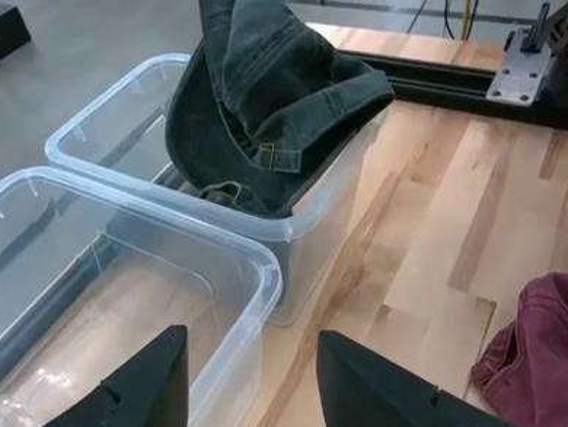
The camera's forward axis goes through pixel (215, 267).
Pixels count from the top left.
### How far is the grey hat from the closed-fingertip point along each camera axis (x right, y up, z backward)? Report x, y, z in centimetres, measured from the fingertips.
(3.8, 14.9, -25.2)

